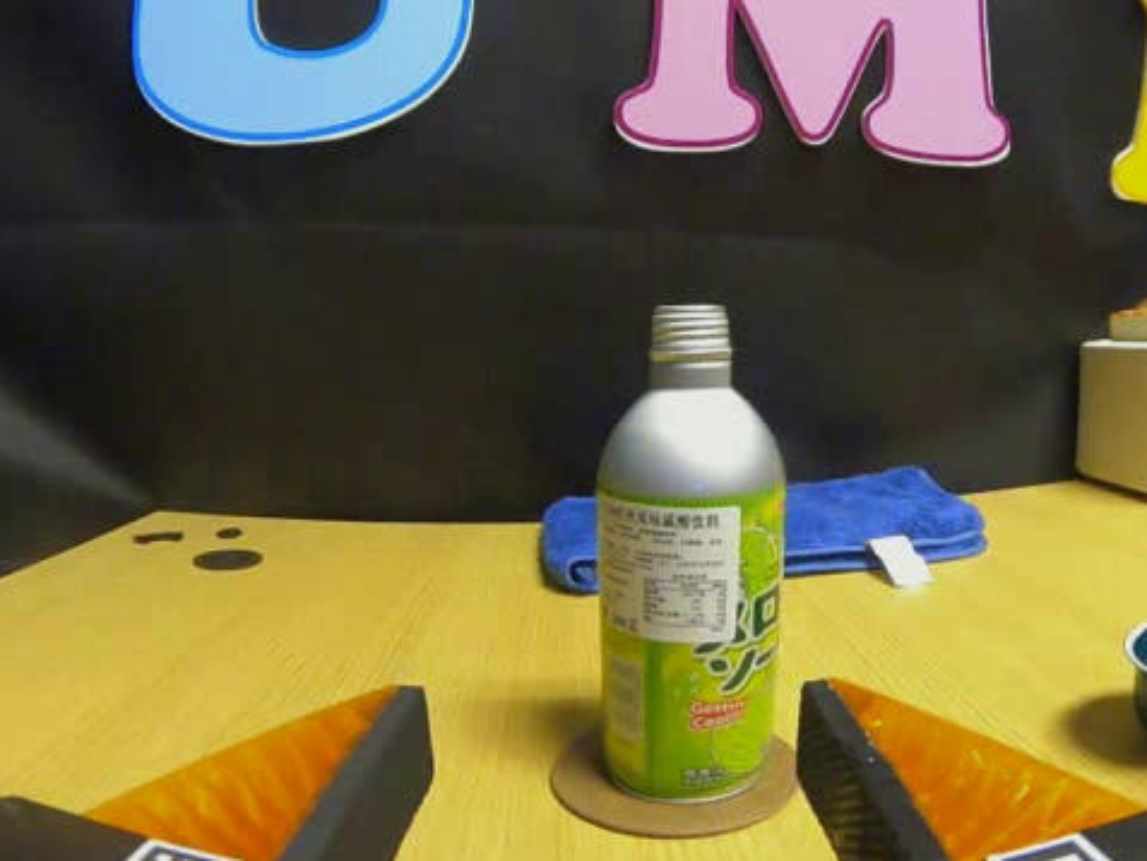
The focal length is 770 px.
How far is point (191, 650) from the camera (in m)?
0.34
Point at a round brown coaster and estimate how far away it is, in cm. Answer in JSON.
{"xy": [597, 799], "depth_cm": 22.3}
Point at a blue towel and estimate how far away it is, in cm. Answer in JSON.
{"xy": [842, 511], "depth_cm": 57.3}
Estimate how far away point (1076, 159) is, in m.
0.58
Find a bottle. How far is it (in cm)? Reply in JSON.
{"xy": [693, 462], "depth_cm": 21.0}
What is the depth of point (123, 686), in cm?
28.2
